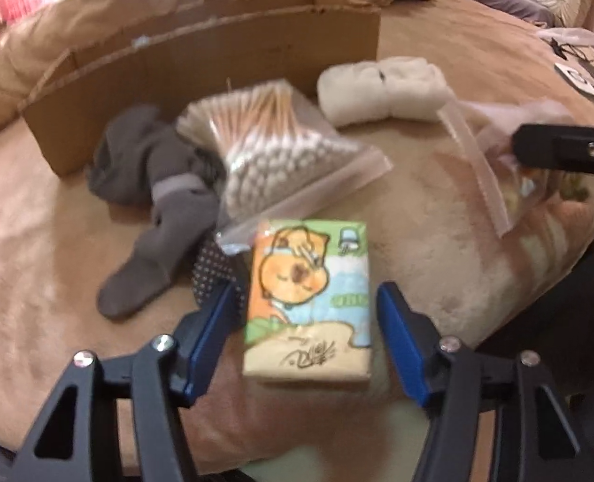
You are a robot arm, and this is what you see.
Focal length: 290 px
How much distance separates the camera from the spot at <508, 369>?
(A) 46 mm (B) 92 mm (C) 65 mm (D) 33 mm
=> (C) 65 mm
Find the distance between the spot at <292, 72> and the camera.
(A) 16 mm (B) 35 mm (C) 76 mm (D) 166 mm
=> (D) 166 mm
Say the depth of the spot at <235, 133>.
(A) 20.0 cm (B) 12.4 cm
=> (B) 12.4 cm
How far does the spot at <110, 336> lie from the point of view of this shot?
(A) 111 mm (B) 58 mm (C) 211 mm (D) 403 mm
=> (A) 111 mm
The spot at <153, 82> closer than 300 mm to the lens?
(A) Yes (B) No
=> (A) Yes
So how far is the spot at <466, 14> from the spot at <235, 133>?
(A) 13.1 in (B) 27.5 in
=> (B) 27.5 in
